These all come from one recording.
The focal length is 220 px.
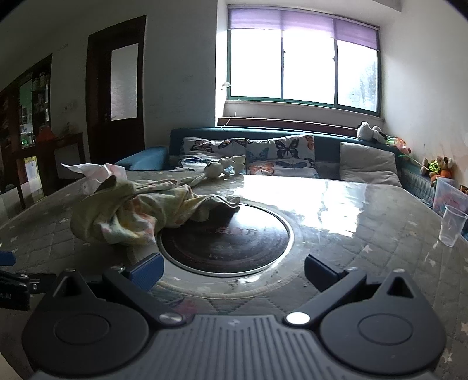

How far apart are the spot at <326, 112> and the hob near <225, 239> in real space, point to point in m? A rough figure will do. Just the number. 2.5
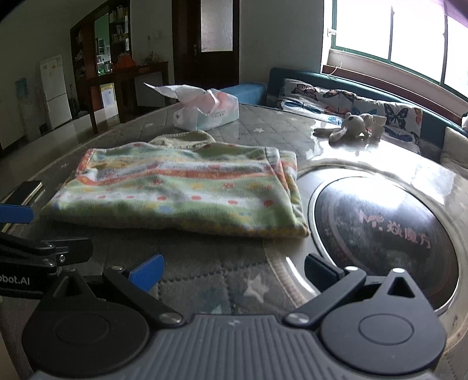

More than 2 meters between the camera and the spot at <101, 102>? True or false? true
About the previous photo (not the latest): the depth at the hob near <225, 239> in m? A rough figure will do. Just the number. 0.4
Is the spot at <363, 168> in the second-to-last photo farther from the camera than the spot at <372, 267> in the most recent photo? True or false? true
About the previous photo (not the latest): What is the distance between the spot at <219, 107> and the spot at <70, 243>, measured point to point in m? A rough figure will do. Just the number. 2.1
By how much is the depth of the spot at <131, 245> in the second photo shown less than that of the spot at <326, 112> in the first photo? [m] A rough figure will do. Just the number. 2.1
